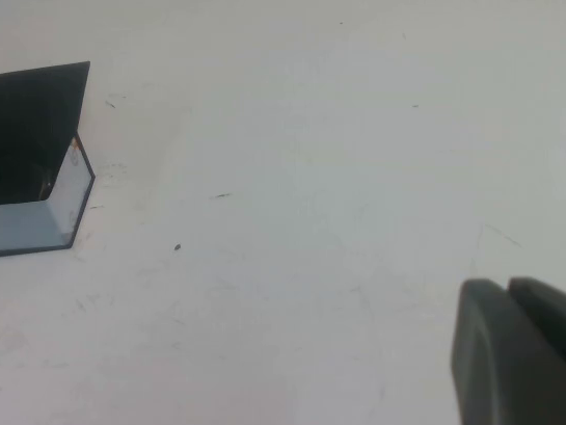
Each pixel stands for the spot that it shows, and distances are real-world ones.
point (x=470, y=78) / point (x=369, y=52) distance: 0.086 metres
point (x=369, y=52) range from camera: 0.488 metres
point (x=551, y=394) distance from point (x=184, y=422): 0.211 metres
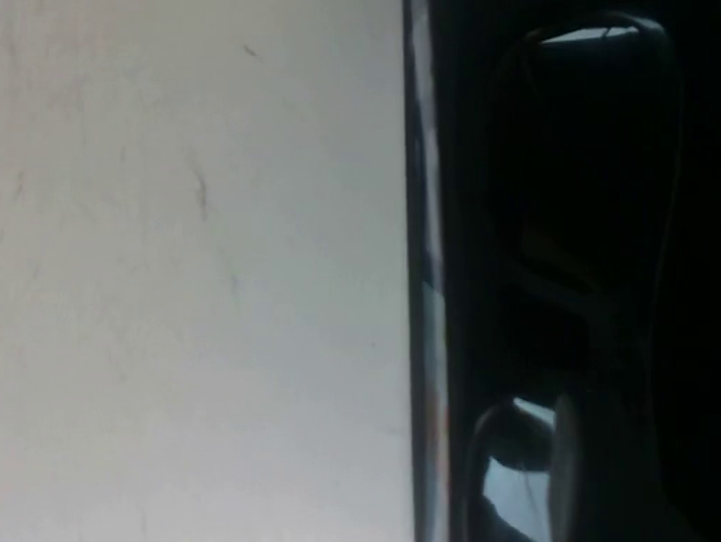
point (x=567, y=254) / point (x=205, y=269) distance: 0.086 metres
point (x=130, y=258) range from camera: 0.207 metres
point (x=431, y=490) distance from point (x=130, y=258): 0.094 metres
